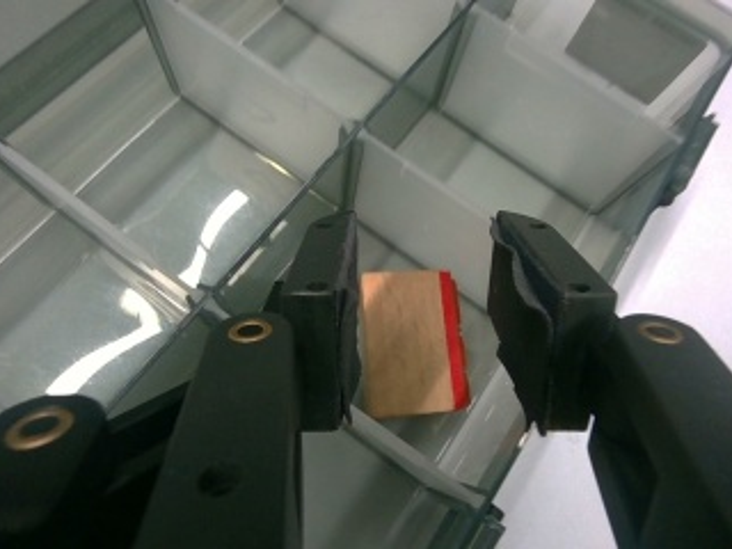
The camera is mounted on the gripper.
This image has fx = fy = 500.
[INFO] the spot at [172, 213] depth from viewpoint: 14 cm
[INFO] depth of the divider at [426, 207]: 12 cm
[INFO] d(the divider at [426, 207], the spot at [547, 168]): 6 cm
